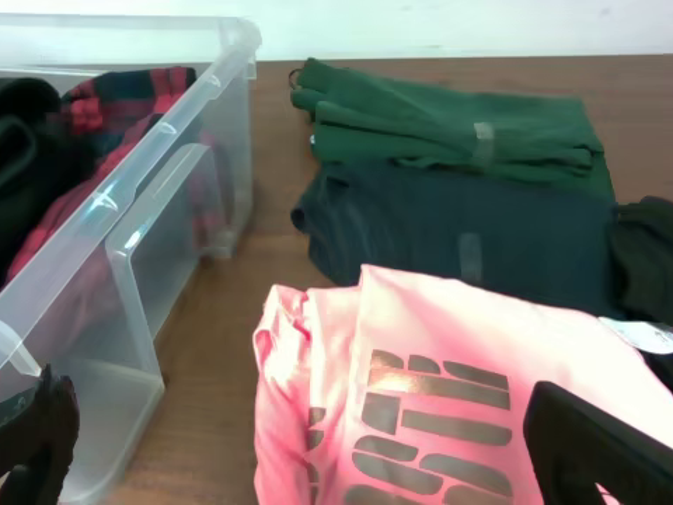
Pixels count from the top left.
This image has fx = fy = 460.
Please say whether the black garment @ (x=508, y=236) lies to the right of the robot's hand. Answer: Yep
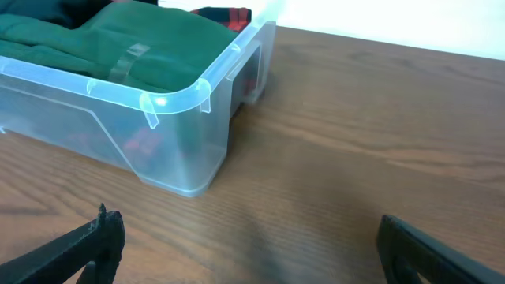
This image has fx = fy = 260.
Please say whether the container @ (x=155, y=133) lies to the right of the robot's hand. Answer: Nope
